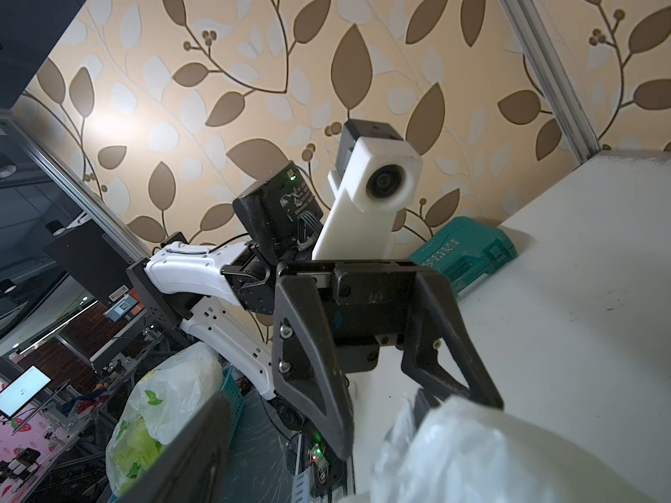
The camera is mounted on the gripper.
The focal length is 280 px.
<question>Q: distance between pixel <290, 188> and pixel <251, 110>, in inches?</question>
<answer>20.2 in</answer>
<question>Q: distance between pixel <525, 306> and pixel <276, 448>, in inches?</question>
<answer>22.5 in</answer>
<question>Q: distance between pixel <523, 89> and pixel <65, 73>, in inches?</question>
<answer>41.9 in</answer>
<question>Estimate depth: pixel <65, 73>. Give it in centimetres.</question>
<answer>61.0 cm</answer>
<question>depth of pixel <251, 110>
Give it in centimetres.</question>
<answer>65.8 cm</answer>
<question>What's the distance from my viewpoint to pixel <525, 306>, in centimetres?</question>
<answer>48.8 cm</answer>
